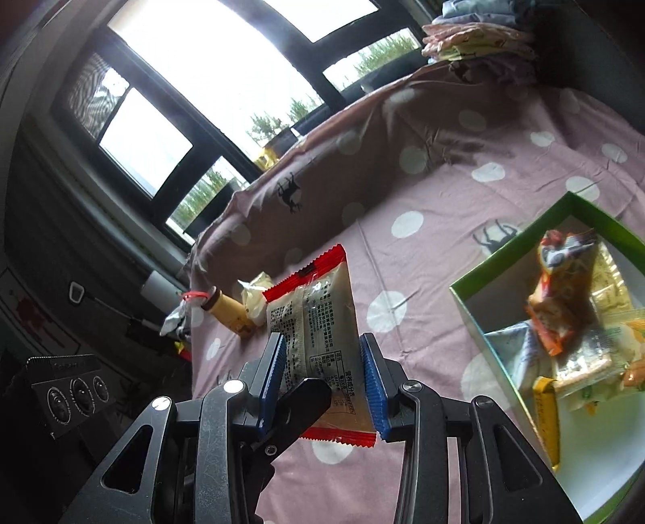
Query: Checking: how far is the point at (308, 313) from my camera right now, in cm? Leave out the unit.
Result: 12.0
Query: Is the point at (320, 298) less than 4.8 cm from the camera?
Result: no
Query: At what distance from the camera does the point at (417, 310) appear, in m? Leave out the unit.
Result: 0.312
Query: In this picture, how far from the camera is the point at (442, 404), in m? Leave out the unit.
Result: 0.063
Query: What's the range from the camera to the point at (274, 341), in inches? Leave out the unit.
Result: 4.1
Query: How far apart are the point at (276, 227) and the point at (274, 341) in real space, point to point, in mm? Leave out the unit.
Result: 588
